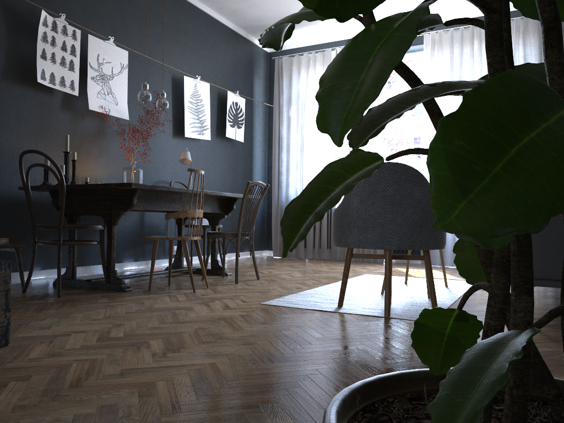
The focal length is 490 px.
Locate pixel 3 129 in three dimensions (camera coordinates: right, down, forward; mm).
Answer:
(-2061, -662, 3608)

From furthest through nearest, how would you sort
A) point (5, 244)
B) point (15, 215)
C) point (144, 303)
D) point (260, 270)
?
point (260, 270) > point (15, 215) > point (5, 244) > point (144, 303)

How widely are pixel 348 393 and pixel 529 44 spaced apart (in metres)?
5.83

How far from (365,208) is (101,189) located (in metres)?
1.81

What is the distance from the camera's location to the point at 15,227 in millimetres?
3700

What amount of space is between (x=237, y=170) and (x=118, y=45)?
2.27 metres

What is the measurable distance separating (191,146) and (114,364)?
13.6 feet

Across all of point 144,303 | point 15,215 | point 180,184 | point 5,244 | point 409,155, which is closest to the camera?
point 144,303

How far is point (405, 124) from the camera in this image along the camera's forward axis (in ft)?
20.8

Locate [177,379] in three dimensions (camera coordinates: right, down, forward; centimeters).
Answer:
(-32, 49, 151)

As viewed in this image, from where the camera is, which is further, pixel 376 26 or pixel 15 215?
pixel 15 215

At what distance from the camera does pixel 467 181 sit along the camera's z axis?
1.01 ft

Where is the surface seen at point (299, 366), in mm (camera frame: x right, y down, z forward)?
(61, 501, 1663)

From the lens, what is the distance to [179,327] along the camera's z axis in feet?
7.36

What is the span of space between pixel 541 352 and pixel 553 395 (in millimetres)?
1613

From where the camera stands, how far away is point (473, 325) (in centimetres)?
59

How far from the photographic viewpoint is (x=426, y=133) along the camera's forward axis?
584cm

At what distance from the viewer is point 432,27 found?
53 cm

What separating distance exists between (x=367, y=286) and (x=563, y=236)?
1.67 m

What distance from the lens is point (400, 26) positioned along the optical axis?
36 cm

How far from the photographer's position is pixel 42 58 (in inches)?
149

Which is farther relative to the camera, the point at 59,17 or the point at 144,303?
the point at 59,17

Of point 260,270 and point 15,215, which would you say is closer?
point 15,215
